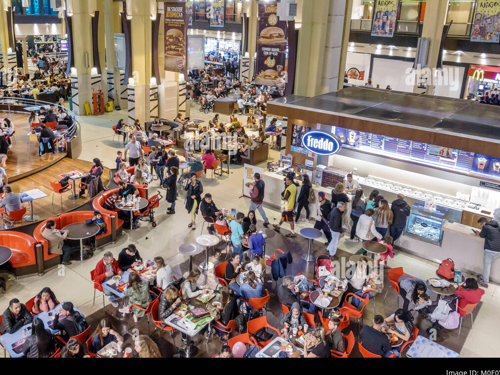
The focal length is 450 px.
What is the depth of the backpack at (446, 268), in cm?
758.2
